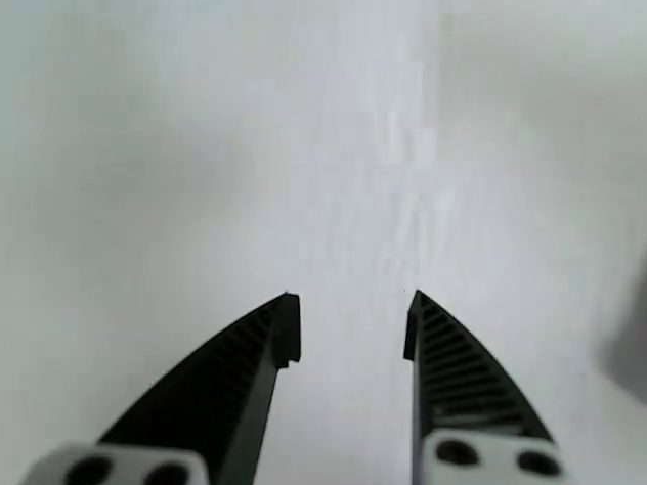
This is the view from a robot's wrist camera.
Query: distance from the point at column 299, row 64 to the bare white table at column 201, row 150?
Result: 67 mm
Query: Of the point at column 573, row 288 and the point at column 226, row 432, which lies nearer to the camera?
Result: The point at column 226, row 432
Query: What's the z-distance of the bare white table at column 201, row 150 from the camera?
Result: 244 mm
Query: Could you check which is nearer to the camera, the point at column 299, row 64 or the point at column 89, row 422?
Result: The point at column 299, row 64
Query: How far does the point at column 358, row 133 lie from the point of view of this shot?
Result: 233 mm
